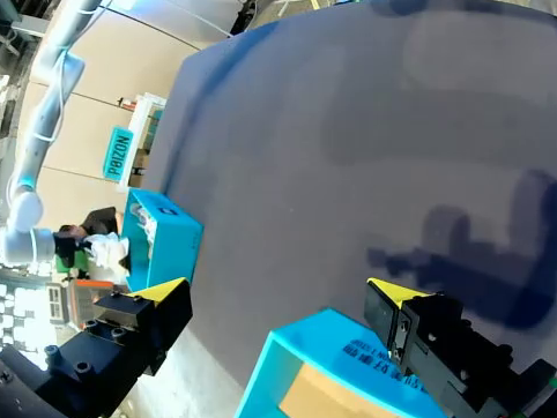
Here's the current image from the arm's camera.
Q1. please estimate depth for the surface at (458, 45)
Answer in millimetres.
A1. 257 millimetres

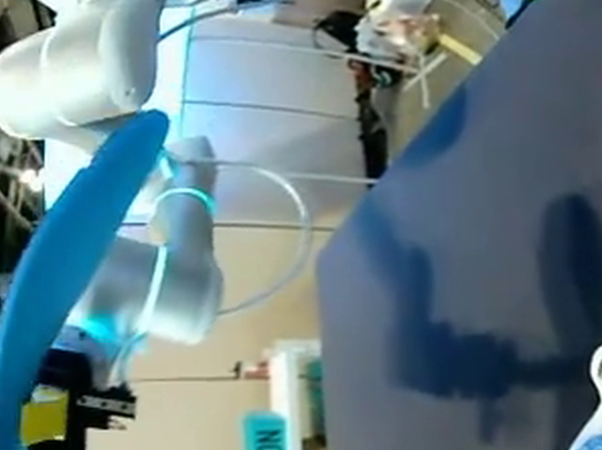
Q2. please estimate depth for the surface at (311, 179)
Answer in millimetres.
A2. 2435 millimetres

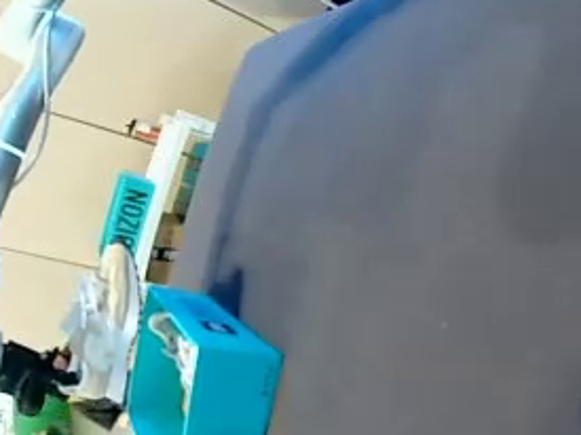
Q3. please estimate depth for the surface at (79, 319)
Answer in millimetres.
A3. 663 millimetres

